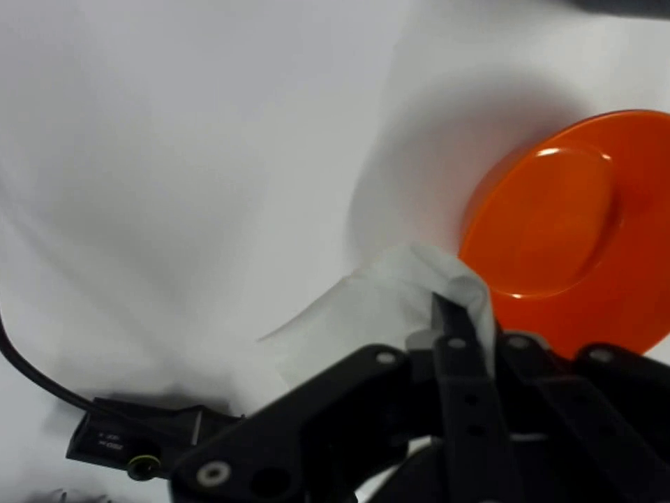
The depth of the crumpled white paper towel at [365, 314] is 17 cm.
The depth at point [551, 181] is 33 cm.
The image puts point [77, 71] at a depth of 27 cm.
The distance separating the crumpled white paper towel at [365, 314] and point [648, 286] is roughly 26 cm.
In the comparison between point [564, 372] and point [8, 288], the closer to the camera is point [564, 372].
